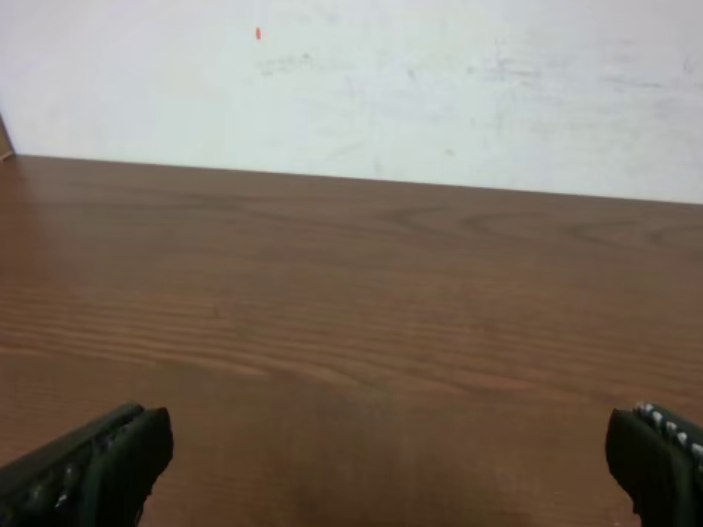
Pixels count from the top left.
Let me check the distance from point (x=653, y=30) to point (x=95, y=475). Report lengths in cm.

Approximately 61.0 centimetres.

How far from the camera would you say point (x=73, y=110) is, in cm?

Approximately 62.5 centimetres.

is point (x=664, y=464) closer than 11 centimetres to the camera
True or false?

True.

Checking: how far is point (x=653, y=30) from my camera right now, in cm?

Approximately 47.8 centimetres.

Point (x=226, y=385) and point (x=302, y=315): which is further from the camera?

Point (x=302, y=315).

